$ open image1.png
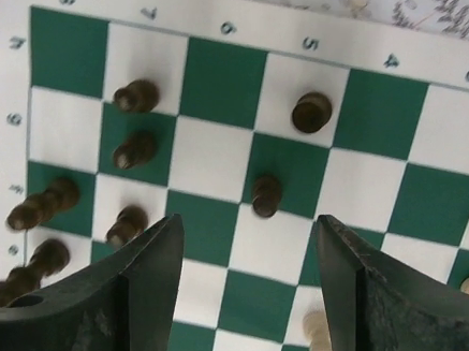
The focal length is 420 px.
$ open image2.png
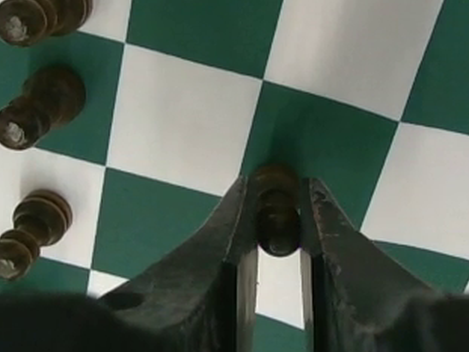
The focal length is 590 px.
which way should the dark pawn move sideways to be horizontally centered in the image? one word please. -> Right
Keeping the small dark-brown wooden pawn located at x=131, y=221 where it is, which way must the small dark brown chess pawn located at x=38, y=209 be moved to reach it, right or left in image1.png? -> Right
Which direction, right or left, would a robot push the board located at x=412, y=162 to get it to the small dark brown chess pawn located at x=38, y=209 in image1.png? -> Left
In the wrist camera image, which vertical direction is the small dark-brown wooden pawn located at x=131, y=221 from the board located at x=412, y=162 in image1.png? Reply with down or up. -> Down
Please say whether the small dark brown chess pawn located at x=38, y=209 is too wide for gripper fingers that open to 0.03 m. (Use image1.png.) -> No
